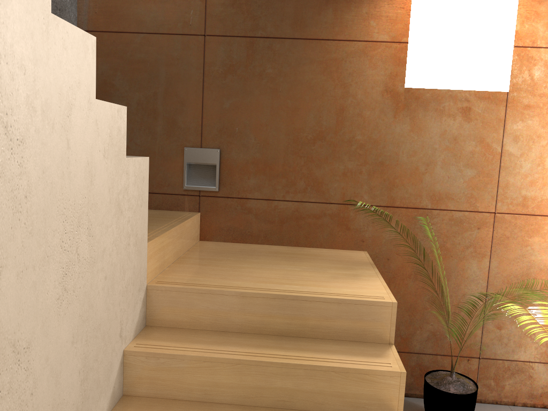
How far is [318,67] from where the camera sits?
2.83 metres

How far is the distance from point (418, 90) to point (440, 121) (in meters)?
0.23

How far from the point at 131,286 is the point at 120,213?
12.6 inches

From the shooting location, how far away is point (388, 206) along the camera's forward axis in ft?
9.50

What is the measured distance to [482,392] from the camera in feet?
9.80

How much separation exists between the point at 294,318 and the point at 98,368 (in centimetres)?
79

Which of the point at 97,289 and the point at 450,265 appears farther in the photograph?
the point at 450,265

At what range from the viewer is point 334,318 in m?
1.97

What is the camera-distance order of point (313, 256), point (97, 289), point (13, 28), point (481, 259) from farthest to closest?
point (481, 259) > point (313, 256) > point (97, 289) > point (13, 28)

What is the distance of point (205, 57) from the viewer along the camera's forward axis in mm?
2870

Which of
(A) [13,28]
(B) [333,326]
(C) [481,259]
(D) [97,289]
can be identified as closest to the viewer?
(A) [13,28]

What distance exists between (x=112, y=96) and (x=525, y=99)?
248 centimetres

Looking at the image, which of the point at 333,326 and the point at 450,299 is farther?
the point at 450,299

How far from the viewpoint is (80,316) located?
1414 mm

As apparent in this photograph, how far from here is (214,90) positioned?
114 inches

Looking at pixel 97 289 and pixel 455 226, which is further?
pixel 455 226

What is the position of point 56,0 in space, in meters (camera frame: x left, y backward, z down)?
(1.22, -2.66, -1.15)

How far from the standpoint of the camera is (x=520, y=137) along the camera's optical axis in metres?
2.80

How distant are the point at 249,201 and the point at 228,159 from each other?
0.29m

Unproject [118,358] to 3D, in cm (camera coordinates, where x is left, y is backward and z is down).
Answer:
(57, -174, 56)

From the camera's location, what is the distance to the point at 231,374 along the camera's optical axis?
1766 mm

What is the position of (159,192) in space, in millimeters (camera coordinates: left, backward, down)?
(718, -2984, -79)

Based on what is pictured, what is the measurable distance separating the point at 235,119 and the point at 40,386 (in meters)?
1.99
